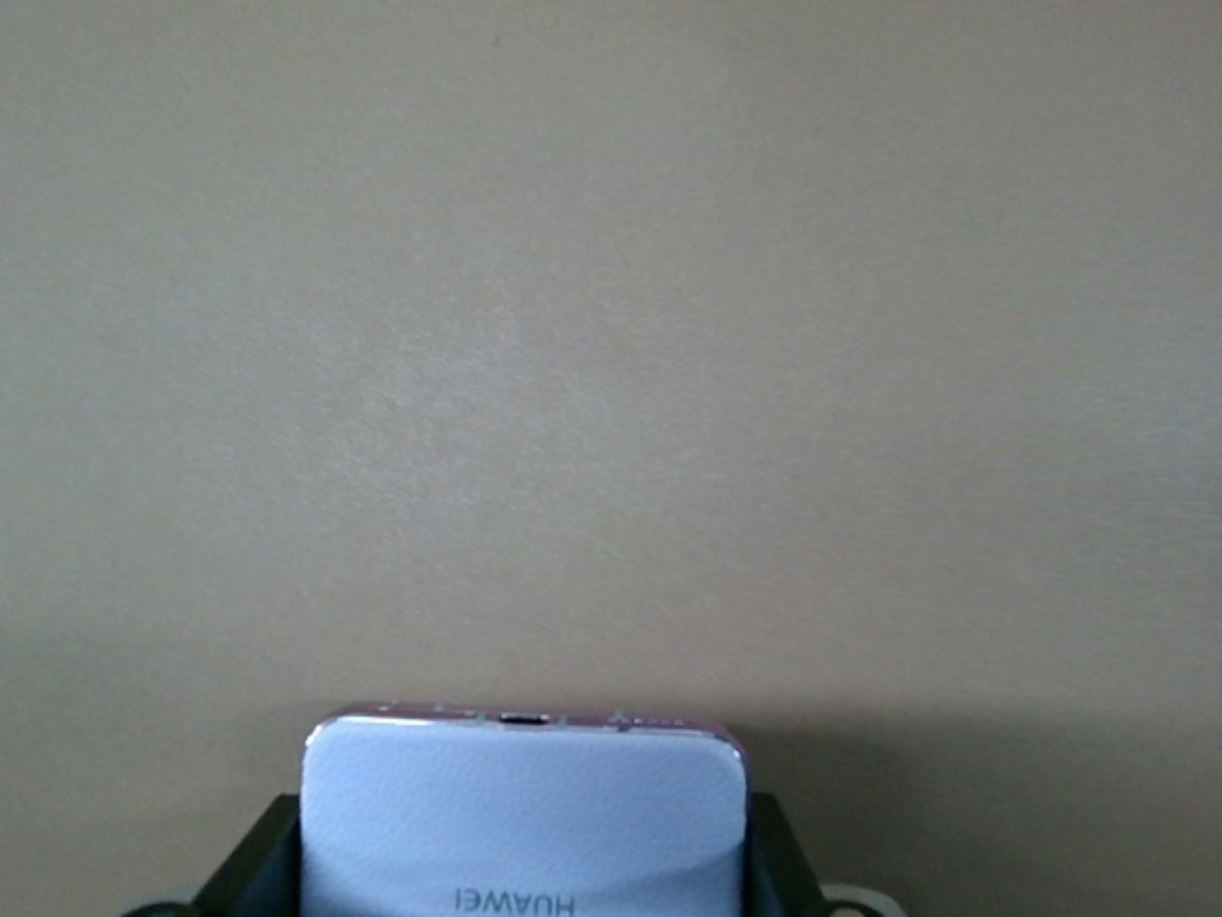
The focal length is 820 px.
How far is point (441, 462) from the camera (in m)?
0.17
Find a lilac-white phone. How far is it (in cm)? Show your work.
Position in the image: (506, 863)
Edges: (304, 855), (743, 865)
Size in the image = sqrt((743 - 304)^2 + (865 - 855)^2) = 439 px
Physical size: about 7.0 cm
Depth = focal length * physical size / size in the image = 820 * 7.0 / 439 = 13.1 cm
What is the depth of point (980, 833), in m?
0.16
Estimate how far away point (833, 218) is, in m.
0.17
